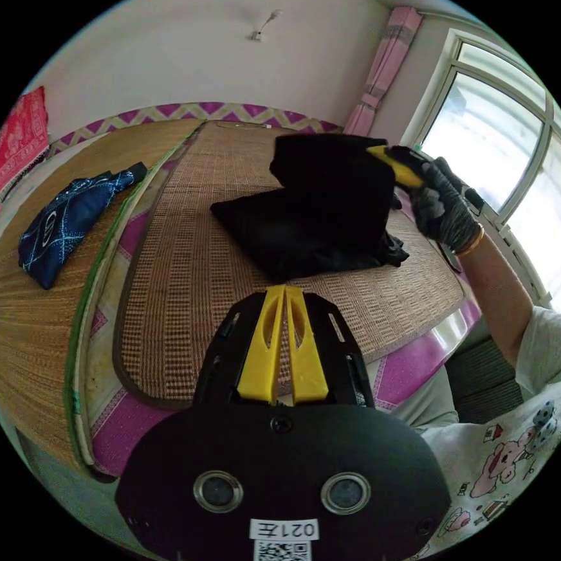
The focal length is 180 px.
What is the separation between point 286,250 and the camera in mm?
401

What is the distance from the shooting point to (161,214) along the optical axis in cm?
39.5

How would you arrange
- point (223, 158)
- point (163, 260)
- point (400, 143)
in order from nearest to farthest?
point (163, 260), point (223, 158), point (400, 143)

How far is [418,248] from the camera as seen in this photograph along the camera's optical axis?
62.2 cm

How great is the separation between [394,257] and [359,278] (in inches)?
7.00

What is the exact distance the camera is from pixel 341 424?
0.144ft

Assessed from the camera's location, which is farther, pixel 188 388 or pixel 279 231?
pixel 279 231

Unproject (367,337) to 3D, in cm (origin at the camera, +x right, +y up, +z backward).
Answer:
(17.4, -11.3, -32.7)

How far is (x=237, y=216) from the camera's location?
43.6 cm

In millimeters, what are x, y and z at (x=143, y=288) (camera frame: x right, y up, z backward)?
(-249, -12, -276)

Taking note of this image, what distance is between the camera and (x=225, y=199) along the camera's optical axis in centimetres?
49.3

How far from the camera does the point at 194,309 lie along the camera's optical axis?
11.15 inches

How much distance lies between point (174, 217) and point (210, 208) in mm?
98

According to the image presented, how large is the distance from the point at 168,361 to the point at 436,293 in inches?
29.33

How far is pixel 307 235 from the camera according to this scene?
17.45 inches

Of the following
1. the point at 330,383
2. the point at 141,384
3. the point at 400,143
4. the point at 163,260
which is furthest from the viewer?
the point at 400,143

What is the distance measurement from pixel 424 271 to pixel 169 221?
2.664 feet

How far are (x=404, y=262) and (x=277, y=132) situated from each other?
1.770 m

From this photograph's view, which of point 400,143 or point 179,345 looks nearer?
point 179,345

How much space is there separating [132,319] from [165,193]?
40.1 centimetres

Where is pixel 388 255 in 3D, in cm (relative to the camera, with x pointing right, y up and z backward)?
(32.1, 7.6, -48.0)

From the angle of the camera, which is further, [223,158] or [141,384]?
[223,158]

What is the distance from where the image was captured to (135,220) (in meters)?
0.380
